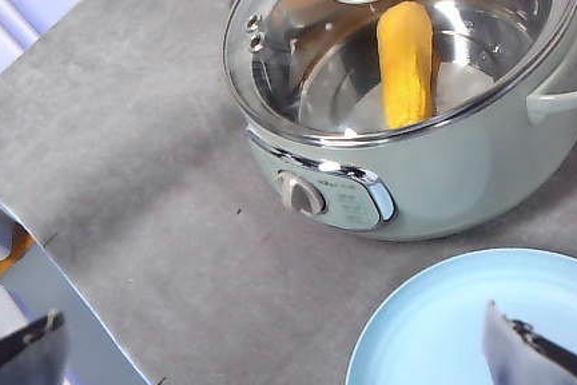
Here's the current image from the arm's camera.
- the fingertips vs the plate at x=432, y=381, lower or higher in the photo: Higher
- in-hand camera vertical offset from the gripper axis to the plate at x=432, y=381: Down 6.8 inches
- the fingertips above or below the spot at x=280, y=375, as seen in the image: Above
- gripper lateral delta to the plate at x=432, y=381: Right 3.9 inches
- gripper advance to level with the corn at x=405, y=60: 13.3 inches
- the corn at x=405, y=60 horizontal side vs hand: Right
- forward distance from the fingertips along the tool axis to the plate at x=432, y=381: 8.3 inches
